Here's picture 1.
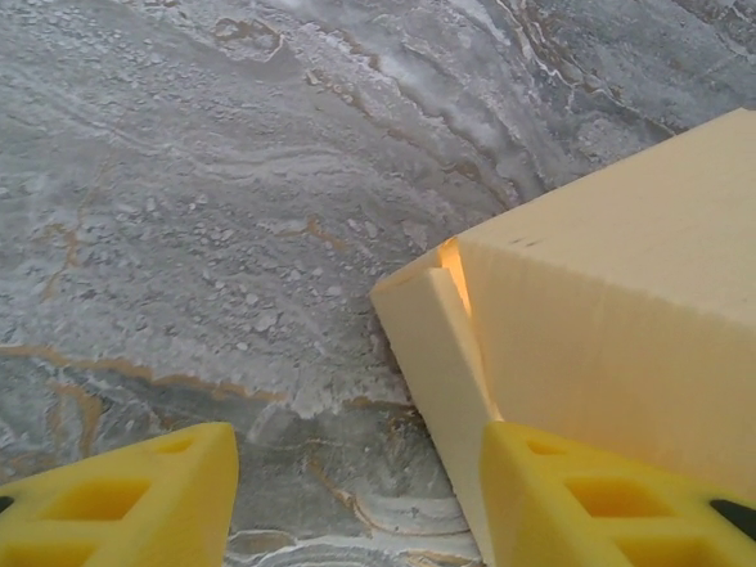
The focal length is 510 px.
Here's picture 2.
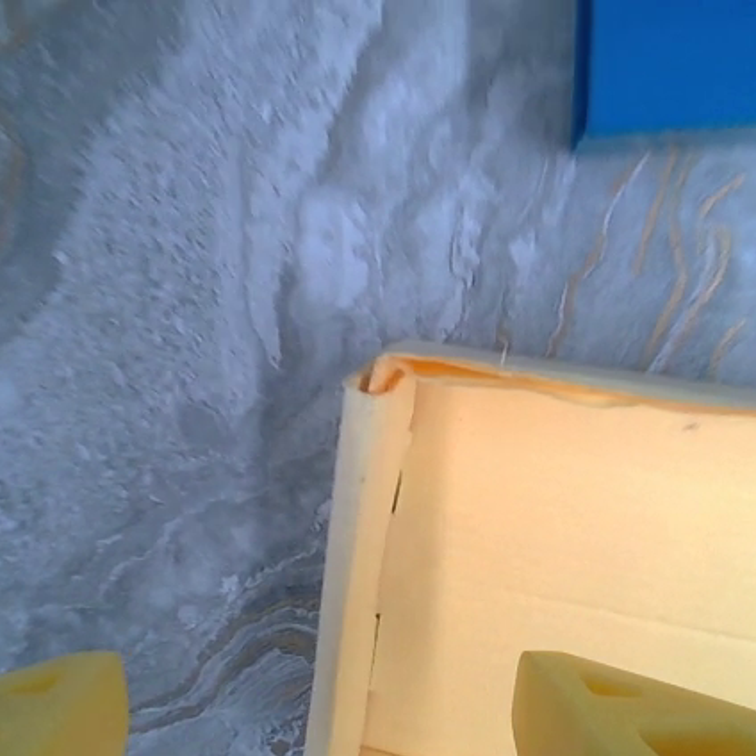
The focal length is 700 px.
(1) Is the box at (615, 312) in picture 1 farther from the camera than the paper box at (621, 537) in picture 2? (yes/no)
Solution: no
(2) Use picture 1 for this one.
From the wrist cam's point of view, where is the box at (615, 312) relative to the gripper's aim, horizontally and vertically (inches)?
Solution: 1.8 in right, then 1.0 in up
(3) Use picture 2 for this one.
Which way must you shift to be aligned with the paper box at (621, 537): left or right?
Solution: right
